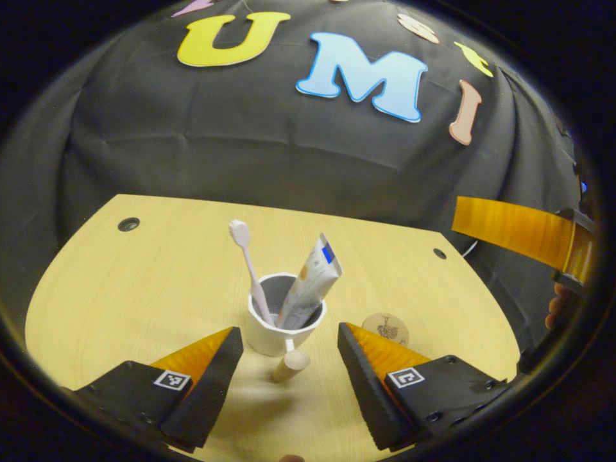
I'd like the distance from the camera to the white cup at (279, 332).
The depth is 17.9 cm.
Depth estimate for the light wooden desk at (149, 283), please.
Depth: 27.4 cm.
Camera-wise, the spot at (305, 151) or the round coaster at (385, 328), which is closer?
I'd say the round coaster at (385, 328).
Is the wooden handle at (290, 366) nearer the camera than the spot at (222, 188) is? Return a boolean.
True
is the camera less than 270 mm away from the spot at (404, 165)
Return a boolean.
False
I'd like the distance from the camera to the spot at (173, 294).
The camera is 27.5 cm from the spot at (173, 294).
